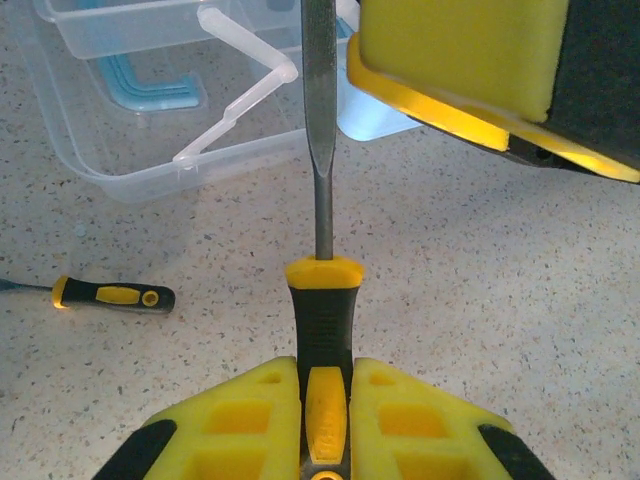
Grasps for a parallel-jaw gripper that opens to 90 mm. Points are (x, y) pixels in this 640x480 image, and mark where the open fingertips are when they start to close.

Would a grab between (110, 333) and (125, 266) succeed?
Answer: Yes

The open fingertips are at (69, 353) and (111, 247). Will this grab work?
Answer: Yes

